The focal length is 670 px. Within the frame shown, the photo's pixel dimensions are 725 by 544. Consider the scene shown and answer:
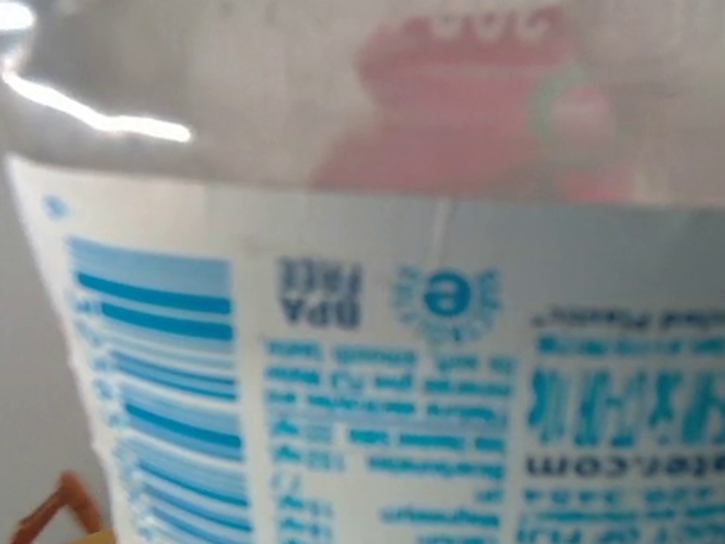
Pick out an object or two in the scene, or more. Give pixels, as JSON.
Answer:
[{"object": "label", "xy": [476, 460]}]

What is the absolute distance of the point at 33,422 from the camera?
82.7cm

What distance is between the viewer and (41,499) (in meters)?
0.838

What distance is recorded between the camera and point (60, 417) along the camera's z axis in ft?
2.788

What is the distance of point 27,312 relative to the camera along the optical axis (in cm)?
81.5

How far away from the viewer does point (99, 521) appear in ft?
2.931
